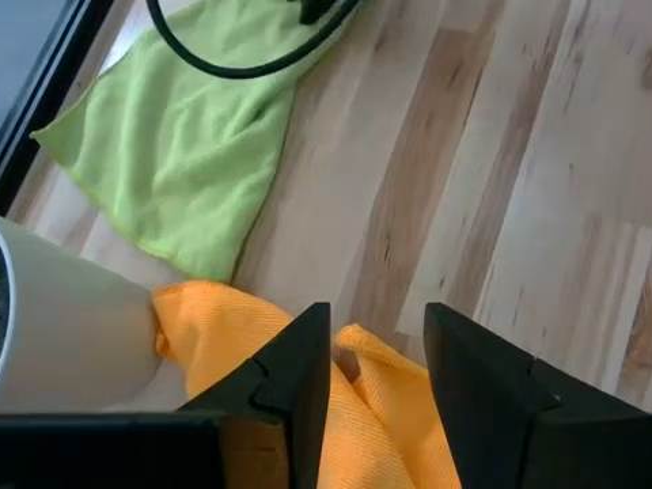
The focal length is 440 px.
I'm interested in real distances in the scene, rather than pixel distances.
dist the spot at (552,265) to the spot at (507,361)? Roughly 9.0 in in a straight line.
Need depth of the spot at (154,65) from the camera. Close to 15.3 in.
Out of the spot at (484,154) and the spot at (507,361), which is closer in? The spot at (507,361) is closer.
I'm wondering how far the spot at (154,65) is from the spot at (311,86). I get 5.8 in.
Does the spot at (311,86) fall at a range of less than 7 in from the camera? No
